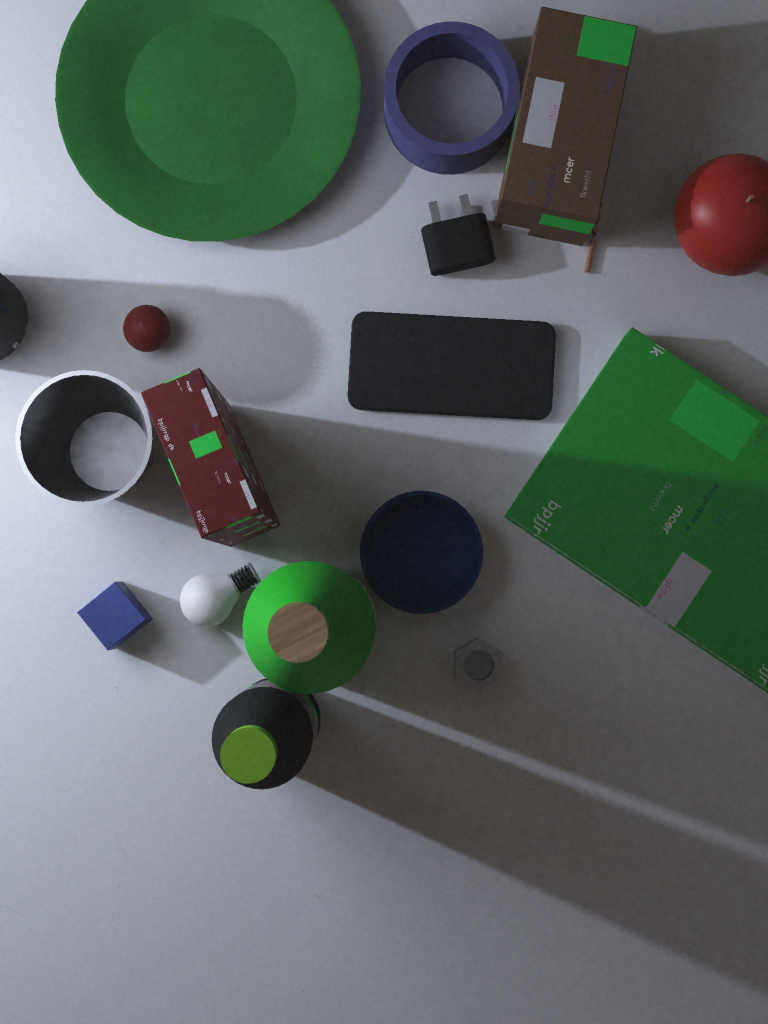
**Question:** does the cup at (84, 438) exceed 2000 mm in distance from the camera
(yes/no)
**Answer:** No

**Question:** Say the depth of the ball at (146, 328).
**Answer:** That's 1036 mm.

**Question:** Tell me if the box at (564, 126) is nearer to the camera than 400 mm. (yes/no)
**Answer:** No

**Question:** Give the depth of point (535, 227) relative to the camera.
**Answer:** It's 1046 mm away.

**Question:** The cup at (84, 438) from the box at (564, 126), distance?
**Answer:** Close to 388 mm.

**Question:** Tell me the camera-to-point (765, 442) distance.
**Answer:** About 1037 mm from the camera.

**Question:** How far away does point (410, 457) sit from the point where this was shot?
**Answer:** Roughly 1064 mm.

